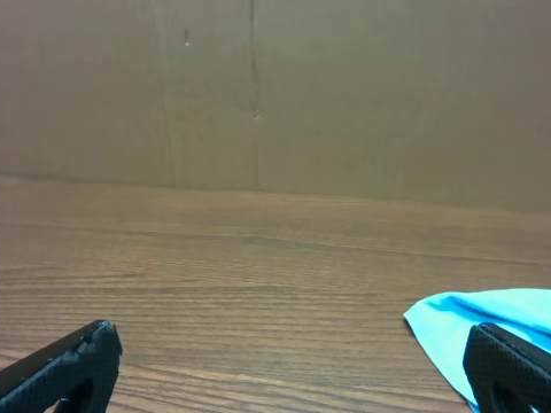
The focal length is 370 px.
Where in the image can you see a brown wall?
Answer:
(x=295, y=93)
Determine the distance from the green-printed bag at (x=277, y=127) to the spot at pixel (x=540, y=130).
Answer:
The camera can't see the green-printed bag from here.
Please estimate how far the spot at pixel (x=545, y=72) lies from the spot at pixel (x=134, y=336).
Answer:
roughly 61.9 centimetres
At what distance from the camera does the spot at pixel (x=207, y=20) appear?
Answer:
Looks like 54.2 centimetres.
